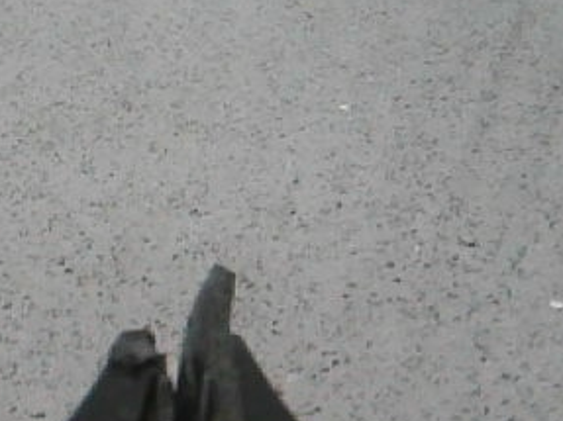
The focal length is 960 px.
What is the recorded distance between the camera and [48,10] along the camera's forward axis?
47.0 centimetres

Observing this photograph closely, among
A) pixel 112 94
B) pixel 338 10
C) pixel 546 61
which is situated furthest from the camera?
pixel 338 10

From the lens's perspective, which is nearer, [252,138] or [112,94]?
[252,138]

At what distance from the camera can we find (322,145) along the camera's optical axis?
36.9 centimetres

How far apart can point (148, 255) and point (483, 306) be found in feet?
0.34

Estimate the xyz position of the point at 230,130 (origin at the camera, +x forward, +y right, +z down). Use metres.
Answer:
(0.376, -0.020, -0.032)

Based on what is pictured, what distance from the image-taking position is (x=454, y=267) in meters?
0.31

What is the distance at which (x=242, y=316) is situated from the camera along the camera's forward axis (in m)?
0.28

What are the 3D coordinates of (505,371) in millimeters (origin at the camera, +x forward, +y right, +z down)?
(270, 60, 43)

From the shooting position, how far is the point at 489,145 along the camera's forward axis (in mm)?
372

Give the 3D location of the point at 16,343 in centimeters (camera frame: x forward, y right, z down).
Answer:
(26.8, -7.5, 3.8)

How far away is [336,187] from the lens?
1.129 ft

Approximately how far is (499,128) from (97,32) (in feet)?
0.63

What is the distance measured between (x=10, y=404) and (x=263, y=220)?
0.364ft

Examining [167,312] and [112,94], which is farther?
[112,94]

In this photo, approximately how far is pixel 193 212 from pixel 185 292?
43 millimetres

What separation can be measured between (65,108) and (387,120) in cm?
13.0

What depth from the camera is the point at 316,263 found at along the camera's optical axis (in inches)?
12.07

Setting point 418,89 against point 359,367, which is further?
point 418,89

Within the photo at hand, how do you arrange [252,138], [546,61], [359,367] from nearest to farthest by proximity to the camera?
[359,367] < [252,138] < [546,61]

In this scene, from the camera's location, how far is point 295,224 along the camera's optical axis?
1.061 ft

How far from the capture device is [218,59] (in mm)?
429

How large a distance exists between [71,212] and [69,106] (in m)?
0.08
